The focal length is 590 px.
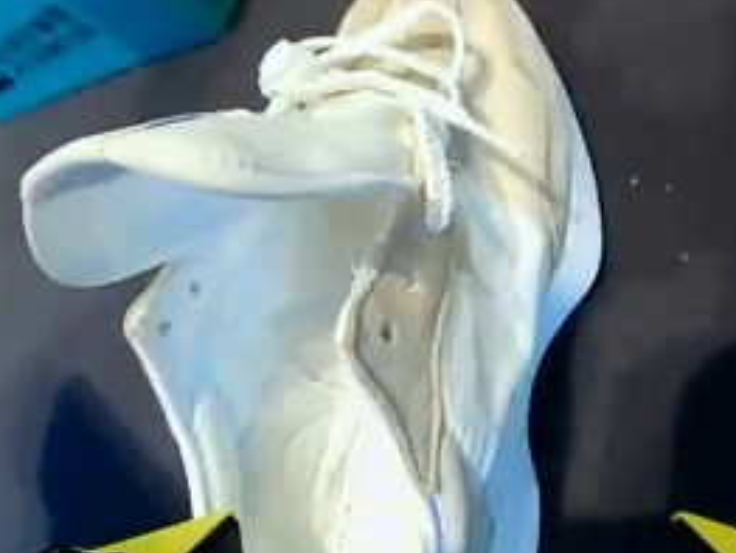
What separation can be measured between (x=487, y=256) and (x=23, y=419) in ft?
1.275

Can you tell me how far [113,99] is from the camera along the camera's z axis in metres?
0.410

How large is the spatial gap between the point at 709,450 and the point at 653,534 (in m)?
0.036

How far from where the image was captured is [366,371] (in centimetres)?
12.0

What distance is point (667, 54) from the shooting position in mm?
209

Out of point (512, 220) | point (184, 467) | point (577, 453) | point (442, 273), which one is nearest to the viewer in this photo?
point (442, 273)

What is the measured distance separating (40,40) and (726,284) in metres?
0.455

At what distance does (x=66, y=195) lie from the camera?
0.109 m

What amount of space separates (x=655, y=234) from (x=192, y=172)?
6.62 inches

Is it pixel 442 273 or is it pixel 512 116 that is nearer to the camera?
pixel 442 273

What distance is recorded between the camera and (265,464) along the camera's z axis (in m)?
0.175

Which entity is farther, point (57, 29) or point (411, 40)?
point (57, 29)

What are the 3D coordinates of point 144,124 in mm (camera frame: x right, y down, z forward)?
(-154, -103, 376)

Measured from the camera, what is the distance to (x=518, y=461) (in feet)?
0.598

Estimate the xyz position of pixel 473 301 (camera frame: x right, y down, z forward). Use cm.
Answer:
(2.7, 0.7, 15.1)

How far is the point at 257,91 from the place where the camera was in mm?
323

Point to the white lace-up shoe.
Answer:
(360, 321)

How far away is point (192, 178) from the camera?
0.317 ft
